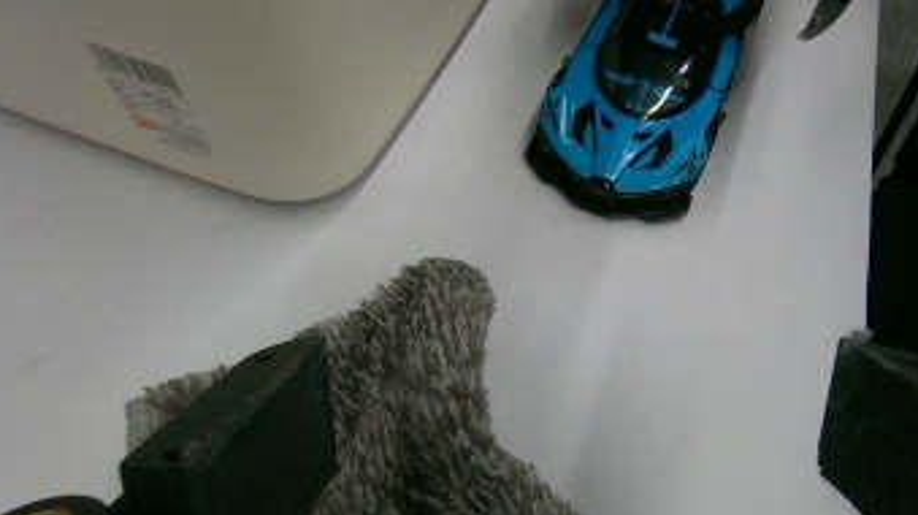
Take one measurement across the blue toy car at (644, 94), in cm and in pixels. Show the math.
Real size ≈ 6.4 cm
Edges: (565, 68), (722, 121)
Apparent size = sqrt((722 - 565)^2 + (121 - 68)^2) = 166 px
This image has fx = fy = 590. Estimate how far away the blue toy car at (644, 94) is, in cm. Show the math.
Distance from the camera = focal length * real size / apparent size = 590 * 6.4 / 166 = 22.7 cm
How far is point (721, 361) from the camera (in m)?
0.203
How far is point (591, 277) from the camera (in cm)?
21.4
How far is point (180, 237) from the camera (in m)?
0.206
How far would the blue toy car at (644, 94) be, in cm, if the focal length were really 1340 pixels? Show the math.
Distance from the camera = focal length * real size / apparent size = 1340 * 6.4 / 166 = 51.7 cm
